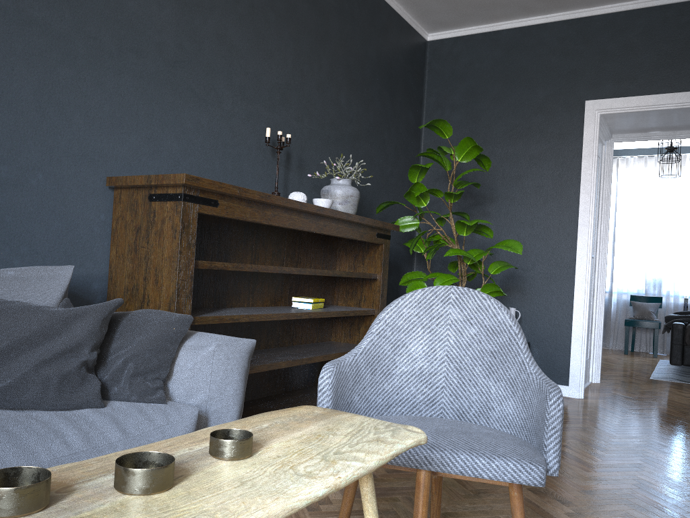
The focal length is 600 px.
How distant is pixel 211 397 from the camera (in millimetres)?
1864

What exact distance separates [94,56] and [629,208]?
8000mm

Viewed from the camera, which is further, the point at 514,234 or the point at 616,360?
the point at 616,360

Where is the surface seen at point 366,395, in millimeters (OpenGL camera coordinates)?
(66, -381, -1794)

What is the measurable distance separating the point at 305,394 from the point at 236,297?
812 mm

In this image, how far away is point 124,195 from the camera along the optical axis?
2.49 meters

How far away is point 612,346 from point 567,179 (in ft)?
15.9

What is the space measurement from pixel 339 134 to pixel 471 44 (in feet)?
5.93

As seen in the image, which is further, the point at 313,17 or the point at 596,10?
the point at 596,10

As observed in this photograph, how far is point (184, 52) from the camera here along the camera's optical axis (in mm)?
2858

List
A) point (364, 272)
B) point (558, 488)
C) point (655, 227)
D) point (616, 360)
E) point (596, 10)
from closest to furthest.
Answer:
point (558, 488) < point (364, 272) < point (596, 10) < point (616, 360) < point (655, 227)

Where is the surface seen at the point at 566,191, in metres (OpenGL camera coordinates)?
(1.73, 0.60, -4.67)

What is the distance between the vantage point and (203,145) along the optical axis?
118 inches

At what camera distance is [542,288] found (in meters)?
4.73

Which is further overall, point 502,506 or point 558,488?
point 558,488

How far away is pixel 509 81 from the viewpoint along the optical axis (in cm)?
494

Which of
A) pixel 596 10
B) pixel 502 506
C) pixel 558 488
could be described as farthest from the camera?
pixel 596 10

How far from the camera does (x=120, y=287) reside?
8.13 feet

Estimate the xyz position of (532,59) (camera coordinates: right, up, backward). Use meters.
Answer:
(1.52, 1.69, -4.85)

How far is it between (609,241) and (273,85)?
683cm

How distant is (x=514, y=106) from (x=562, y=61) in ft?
1.61

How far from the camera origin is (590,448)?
3.13m

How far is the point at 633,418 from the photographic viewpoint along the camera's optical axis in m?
3.93
